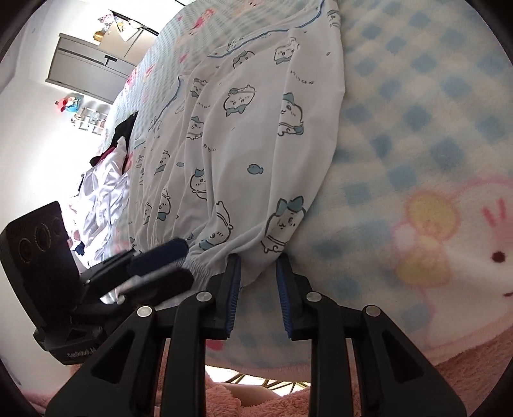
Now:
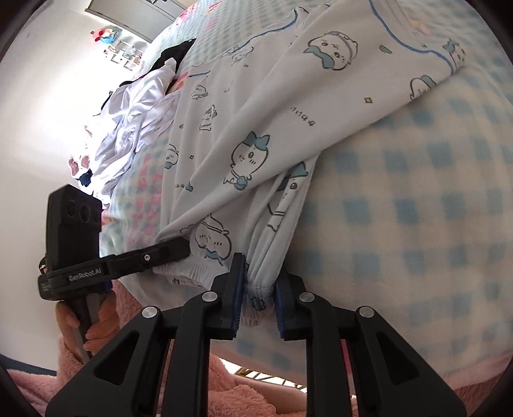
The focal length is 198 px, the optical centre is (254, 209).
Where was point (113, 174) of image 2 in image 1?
[100, 243]
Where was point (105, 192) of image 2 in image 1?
[97, 259]
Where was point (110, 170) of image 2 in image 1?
[96, 241]
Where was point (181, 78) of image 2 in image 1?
[130, 157]
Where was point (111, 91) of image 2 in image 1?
[82, 174]
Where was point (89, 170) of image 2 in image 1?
[81, 242]
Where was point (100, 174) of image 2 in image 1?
[90, 245]
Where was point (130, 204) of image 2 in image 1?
hidden
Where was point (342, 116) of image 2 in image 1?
[178, 198]
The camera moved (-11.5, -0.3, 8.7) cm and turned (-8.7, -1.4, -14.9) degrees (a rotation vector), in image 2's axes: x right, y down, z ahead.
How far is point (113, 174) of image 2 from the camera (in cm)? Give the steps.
Match in image 1: (100, 243)
Lens distortion: too large to triangulate
Estimated depth ≈ 33.3 cm
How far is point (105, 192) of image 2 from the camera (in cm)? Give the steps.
Match in image 1: (97, 259)
Lens distortion: too large to triangulate
Estimated depth ≈ 33.4 cm
